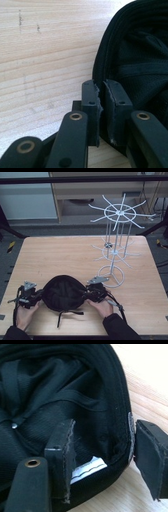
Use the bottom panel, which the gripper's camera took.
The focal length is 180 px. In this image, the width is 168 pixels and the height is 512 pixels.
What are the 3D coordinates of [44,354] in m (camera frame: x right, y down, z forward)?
(-0.047, -0.087, 0.207)

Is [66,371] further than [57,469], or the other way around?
[66,371]

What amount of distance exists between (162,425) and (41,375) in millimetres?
129

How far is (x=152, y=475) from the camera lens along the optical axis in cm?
8.0

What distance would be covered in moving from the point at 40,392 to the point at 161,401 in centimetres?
11.8

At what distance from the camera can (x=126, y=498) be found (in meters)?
0.127

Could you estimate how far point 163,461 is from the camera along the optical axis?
0.070 metres

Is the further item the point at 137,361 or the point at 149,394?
the point at 137,361

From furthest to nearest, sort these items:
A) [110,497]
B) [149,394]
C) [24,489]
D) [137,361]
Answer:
[137,361], [149,394], [110,497], [24,489]

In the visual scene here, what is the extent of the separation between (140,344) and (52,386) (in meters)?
0.126

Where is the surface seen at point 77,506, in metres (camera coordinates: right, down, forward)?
(-0.005, 0.057, 0.130)

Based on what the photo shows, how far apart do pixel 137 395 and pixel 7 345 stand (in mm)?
155

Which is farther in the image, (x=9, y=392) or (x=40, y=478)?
(x=9, y=392)

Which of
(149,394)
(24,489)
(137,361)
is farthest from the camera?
(137,361)

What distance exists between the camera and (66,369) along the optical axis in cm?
19.0

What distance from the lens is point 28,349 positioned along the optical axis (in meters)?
0.206

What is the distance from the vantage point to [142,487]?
129mm

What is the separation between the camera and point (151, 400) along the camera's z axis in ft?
0.549

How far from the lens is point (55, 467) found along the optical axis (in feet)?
0.240

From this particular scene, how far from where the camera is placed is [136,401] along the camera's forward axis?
170 millimetres

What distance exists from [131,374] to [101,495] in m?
0.130

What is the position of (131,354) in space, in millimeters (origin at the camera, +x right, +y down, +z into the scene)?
(58, -88, 207)
